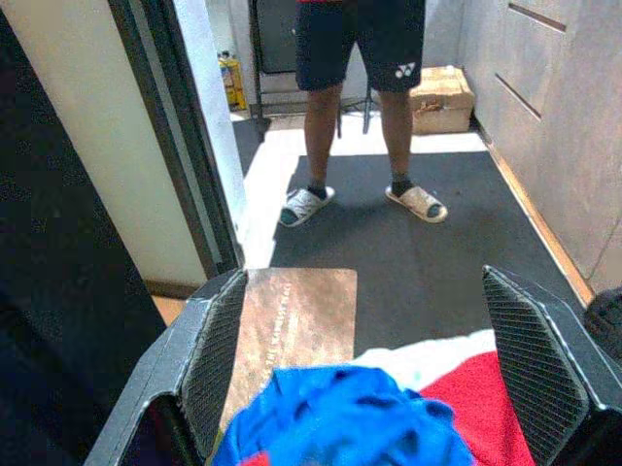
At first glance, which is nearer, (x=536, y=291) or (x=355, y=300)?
(x=536, y=291)

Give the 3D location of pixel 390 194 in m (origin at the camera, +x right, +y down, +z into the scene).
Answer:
(0.267, -0.135, 1.409)

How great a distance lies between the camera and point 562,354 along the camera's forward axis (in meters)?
0.07

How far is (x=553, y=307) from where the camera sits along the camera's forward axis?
0.08 meters

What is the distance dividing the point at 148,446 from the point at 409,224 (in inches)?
50.69

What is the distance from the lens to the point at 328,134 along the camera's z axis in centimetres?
126.0

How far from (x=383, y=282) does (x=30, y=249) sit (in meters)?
0.96

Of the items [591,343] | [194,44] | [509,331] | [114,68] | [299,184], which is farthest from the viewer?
[299,184]

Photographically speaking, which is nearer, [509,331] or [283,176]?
[509,331]

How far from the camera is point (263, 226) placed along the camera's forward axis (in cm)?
132.7

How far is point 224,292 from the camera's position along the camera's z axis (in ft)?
0.32

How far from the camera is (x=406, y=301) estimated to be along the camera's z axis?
1065mm

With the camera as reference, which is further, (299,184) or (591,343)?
(299,184)

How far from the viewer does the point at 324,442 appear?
21.2 centimetres

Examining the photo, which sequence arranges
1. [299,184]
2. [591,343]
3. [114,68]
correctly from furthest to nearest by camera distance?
[299,184], [114,68], [591,343]

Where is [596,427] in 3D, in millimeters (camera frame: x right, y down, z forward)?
(48, 34, 68)

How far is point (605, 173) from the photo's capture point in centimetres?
91.4

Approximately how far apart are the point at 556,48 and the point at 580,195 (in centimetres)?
42.9

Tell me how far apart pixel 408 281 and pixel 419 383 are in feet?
2.79

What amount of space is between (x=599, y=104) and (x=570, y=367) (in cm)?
110.4

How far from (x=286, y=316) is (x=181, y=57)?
66.3 centimetres

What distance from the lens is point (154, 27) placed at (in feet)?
2.61

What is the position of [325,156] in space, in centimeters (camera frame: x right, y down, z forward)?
(3.4, -25.0, 131.3)
